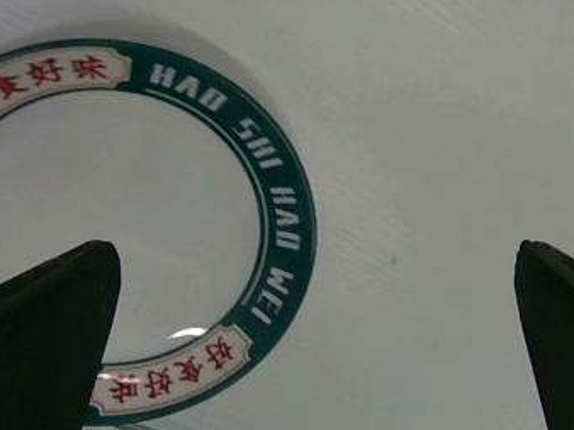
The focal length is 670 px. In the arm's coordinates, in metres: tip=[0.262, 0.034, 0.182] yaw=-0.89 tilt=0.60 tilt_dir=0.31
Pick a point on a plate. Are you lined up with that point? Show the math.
Plate: pixel (58, 145)
Spot straight below the gripper: (242, 100)
Error right in the picture ≈ -0.083 m
Error up in the picture ≈ -0.019 m
Picture right, in the arm's axes = (cos(yaw), sin(yaw)) = (cos(-0.89), sin(-0.89)) = (0.629, -0.777)
Picture up, in the arm's axes = (-sin(yaw), cos(yaw)) = (0.777, 0.629)
Move = error right × picture right + error up × picture up = -0.083 × (0.629, -0.777) + (-0.019) × (0.777, 0.629) = (-0.067, 0.053) m
Target = tip + move = (0.262, 0.034) + (-0.067, 0.053) = (0.195, 0.087) m
Distance to move = √((-0.067)² + 0.053²) = 0.085 m
Lined up (within 0.02 m)? 0.085 ≥ 0.02, so no
